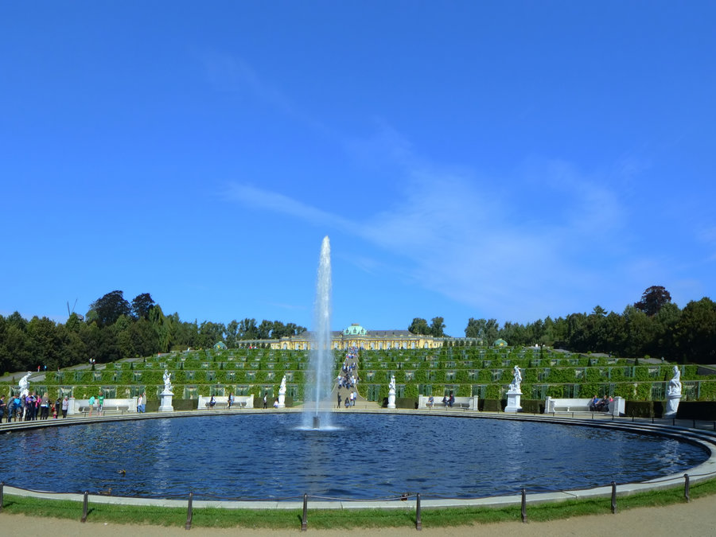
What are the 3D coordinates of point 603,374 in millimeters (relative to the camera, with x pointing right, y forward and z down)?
(23575, 67099, 10232)

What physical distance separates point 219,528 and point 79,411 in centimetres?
3466

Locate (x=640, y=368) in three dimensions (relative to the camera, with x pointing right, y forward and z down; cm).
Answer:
(2632, 6539, 942)

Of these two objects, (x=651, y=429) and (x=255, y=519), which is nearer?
(x=255, y=519)

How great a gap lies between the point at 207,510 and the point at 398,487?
630 centimetres

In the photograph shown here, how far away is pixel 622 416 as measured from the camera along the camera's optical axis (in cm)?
4152

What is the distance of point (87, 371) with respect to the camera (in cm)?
7168

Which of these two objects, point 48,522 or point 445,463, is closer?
point 48,522

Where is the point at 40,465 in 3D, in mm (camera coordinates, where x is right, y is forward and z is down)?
(-10211, 21280, 6326)

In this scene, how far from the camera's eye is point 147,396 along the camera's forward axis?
172ft

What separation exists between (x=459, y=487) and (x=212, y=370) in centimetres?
5953

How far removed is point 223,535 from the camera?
1246cm

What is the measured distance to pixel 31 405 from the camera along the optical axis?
119 feet

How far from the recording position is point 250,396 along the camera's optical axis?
170 ft

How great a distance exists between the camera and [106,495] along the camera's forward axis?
615 inches

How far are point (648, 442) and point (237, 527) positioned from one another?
69.4 ft

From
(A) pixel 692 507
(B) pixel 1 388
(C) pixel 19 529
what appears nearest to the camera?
(C) pixel 19 529

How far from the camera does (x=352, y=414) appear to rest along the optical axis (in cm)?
4471

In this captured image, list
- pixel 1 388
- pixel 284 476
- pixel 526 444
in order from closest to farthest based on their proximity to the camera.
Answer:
pixel 284 476, pixel 526 444, pixel 1 388

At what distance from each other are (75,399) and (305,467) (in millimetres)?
28788

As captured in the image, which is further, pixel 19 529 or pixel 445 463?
pixel 445 463

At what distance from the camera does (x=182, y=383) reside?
2265 inches

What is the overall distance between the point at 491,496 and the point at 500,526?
2.35 metres
